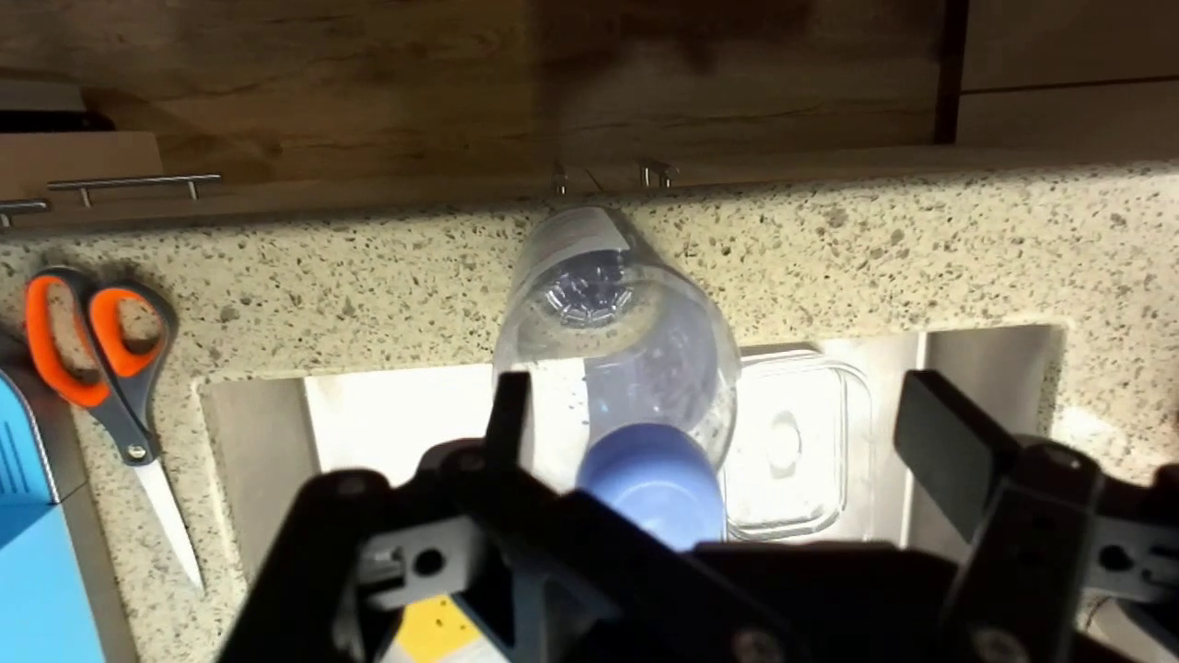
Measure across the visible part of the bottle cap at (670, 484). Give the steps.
Actual size ≈ 3.2 cm
Endpoints: (598, 440), (725, 519)
Size in pixels = √((725 − 598)² + (519 − 440)²) = 150 px
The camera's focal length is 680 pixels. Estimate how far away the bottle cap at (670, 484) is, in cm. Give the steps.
Depth = focal length × actual size / size in pixels = 680 × 3.2 / 150 = 14.5 cm
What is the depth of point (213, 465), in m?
0.40
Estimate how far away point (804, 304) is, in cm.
39.9
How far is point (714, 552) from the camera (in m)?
0.10
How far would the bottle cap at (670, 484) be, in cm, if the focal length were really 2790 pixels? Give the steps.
Depth = focal length × actual size / size in pixels = 2790 × 3.2 / 150 = 59.5 cm
